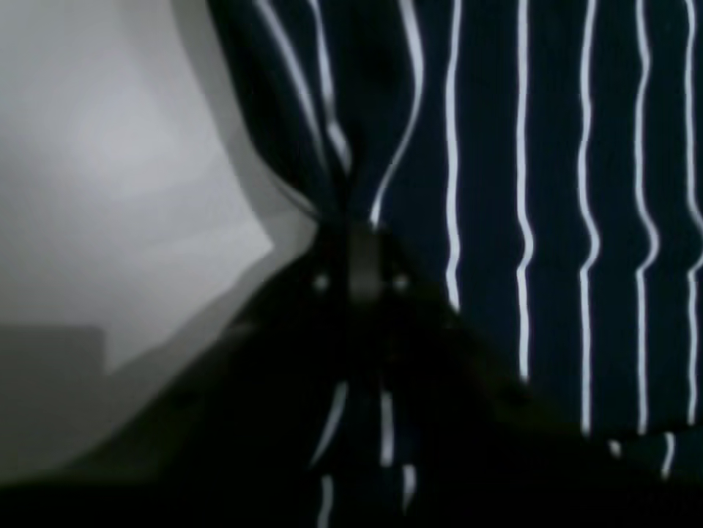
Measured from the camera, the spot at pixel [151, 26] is 9.9 cm away.
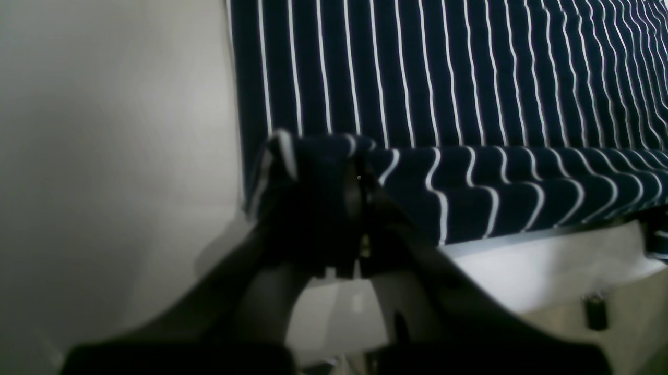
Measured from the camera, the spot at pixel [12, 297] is 19.9 cm away.
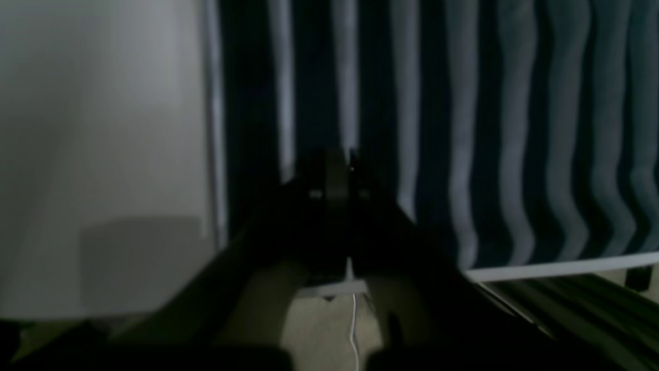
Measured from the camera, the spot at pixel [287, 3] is 12.0 cm away.
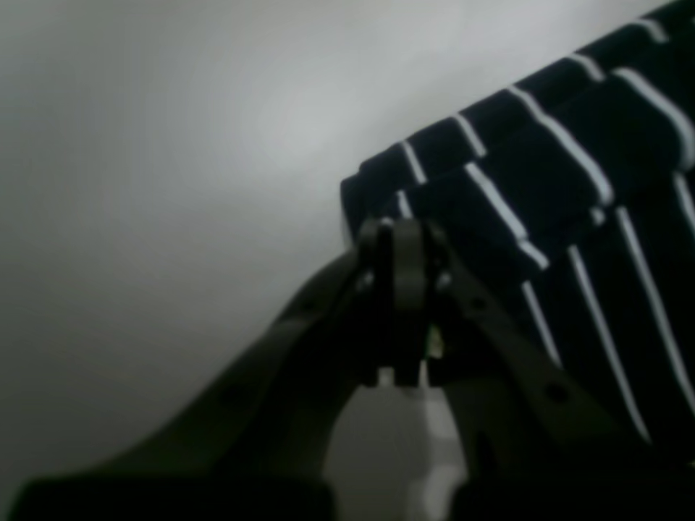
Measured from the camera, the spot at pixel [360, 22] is 19.5 cm away.
